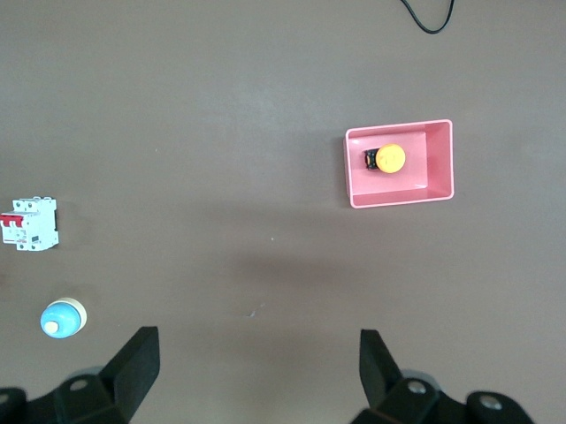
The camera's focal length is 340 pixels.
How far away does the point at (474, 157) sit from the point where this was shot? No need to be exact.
Estimated at 53 centimetres.

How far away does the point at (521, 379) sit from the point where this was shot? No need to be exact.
Estimated at 59 centimetres.

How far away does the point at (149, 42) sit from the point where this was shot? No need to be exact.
Estimated at 51 centimetres.

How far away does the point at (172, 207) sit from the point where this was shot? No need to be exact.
Estimated at 55 centimetres.

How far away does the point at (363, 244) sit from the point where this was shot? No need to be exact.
Estimated at 56 centimetres.

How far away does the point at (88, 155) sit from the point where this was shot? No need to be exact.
Estimated at 54 centimetres.

